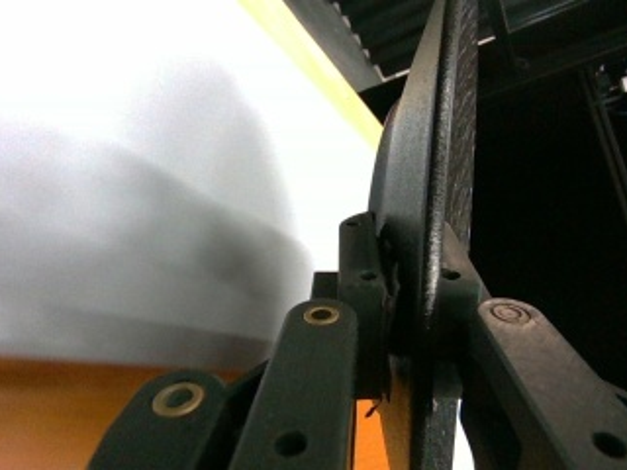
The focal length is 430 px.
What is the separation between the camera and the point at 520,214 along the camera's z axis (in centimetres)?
123.0

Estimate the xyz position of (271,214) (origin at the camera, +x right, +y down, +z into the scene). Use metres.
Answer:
(-0.025, -0.013, 0.267)

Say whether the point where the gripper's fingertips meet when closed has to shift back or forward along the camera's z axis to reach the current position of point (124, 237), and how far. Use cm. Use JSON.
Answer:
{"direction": "forward", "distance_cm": 6.6}

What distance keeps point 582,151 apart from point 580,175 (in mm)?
79

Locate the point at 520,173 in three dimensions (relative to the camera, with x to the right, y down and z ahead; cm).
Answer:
(64.3, -19.2, 126.8)

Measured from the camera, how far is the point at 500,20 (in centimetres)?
118.3

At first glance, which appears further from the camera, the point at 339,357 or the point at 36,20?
the point at 36,20

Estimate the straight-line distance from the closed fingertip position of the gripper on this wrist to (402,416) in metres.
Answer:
0.04

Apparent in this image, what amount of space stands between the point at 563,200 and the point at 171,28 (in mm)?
1241

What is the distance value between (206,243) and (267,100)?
125 mm

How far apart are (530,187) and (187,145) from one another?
1.25 meters

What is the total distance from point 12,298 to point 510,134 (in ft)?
4.71

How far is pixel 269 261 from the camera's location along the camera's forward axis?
0.25 meters

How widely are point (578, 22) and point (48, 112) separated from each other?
149.7 centimetres

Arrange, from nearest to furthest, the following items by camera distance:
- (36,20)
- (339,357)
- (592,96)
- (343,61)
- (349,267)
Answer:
(339,357), (349,267), (36,20), (592,96), (343,61)

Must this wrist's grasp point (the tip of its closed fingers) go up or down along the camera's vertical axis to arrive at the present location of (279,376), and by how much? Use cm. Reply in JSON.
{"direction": "down", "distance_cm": 1.8}

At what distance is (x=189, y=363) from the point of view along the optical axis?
0.19m

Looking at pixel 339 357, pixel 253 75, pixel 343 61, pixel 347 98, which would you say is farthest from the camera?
pixel 343 61

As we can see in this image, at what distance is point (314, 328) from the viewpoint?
0.07 m

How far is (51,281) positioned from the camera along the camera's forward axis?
14.9 cm

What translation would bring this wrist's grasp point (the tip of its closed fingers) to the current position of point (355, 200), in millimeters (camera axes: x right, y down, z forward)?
(19, -33, 277)

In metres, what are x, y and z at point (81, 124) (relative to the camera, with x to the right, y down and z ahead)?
(-0.089, -0.043, 0.171)

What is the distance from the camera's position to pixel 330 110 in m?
0.38

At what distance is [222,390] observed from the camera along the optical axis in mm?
63

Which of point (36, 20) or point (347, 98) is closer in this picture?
point (36, 20)

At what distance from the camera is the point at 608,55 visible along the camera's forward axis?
1.17m

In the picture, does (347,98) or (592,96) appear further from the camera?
(592,96)
